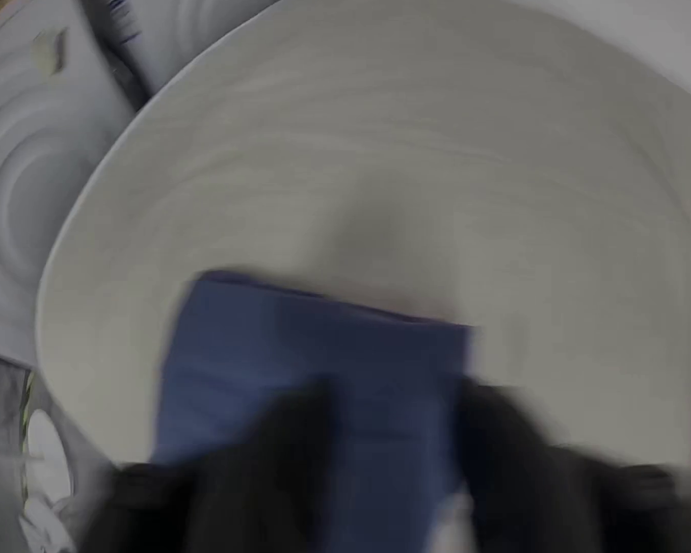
**Which is closer to the camera if you compare the point at (437, 233) and the point at (461, 35)?**
point at (437, 233)

**Estimate how far from the lens the point at (428, 2) is. Measure in meters.**
0.433

**What's the z-distance of the point at (475, 52) from the camera (meters)?**
0.336

**Check whether the point at (630, 305) lies at a greater depth than the point at (189, 138). Reply YES or NO.**
NO

**Tell me how far into the scene the point at (514, 269) sits, measured from the camera. Measure in meters.**
0.217

**How far is the point at (514, 269) located from the point at (630, 305) (meters)?**
0.145

